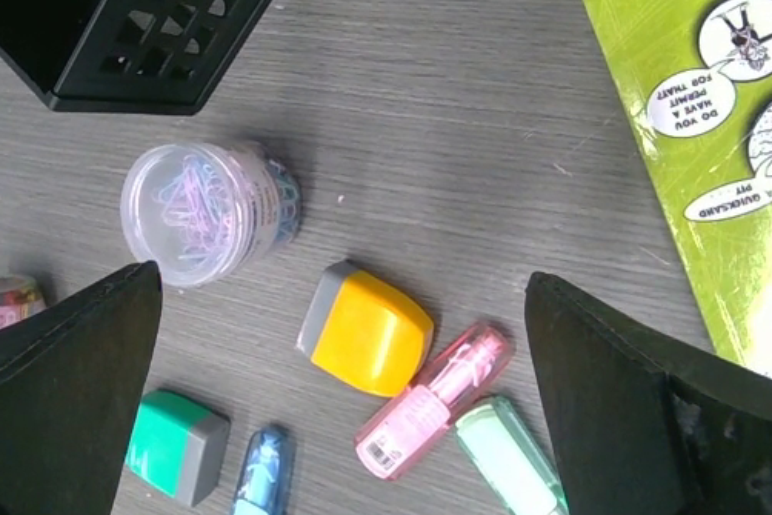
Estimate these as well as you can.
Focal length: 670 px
Query: Does the yellow eraser seen at (368, 328) measure wider than 10 centimeters across?
Result: no
Query: Which is nearer to us in this shot, the yellow eraser seen at (368, 328) or the green eraser seen at (182, 429)?
Result: the yellow eraser
